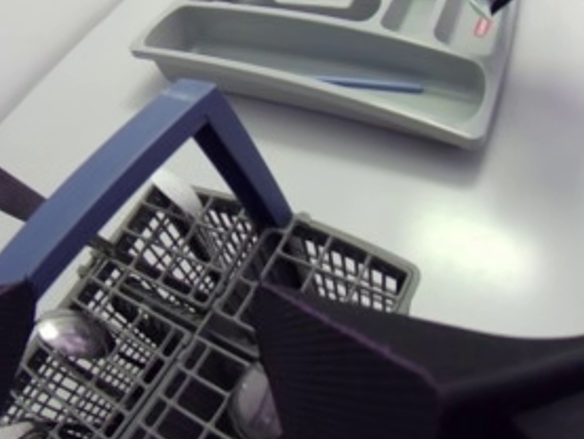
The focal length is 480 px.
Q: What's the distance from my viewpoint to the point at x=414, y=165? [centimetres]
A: ~37 centimetres
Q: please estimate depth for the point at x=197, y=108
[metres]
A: ~0.14 metres
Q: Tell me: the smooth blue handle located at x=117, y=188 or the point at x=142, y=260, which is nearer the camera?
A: the smooth blue handle located at x=117, y=188
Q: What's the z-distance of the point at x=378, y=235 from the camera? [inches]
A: ~13 inches
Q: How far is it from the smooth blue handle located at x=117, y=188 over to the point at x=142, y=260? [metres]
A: ~0.11 metres
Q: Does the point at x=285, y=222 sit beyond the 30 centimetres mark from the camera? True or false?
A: false
